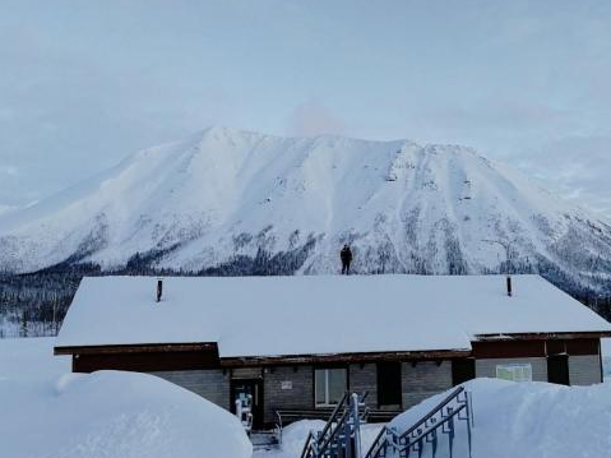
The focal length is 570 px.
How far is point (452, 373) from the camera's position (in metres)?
23.4

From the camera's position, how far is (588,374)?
24.7 meters

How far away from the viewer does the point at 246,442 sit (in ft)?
26.5

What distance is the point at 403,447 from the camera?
10.9m

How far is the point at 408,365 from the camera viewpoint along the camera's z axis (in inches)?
906

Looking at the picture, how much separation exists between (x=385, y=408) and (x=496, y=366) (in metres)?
5.24

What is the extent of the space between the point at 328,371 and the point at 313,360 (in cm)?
156

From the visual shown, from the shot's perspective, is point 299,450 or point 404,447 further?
point 299,450

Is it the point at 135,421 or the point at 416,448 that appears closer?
the point at 135,421

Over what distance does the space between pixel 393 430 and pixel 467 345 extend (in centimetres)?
1120

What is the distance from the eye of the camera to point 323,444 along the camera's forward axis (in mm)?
13349

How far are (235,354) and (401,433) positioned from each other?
33.4ft

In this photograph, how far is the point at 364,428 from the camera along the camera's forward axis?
833 inches

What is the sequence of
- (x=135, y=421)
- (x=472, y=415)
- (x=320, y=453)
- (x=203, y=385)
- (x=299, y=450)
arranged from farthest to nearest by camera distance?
1. (x=203, y=385)
2. (x=299, y=450)
3. (x=320, y=453)
4. (x=472, y=415)
5. (x=135, y=421)

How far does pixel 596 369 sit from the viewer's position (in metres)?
24.8

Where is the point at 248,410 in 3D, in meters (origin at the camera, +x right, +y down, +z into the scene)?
(-2.14, 6.77, 21.33)

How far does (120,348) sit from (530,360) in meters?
16.7

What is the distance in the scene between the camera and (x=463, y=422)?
9.95m

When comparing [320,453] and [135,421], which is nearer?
[135,421]

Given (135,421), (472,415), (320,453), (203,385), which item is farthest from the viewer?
(203,385)

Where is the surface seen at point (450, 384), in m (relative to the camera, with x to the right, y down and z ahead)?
(5.98, 6.41, 23.29)

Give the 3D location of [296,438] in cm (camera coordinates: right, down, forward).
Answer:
(-30, 723, 1969)

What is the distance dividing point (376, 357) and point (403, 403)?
8.42ft
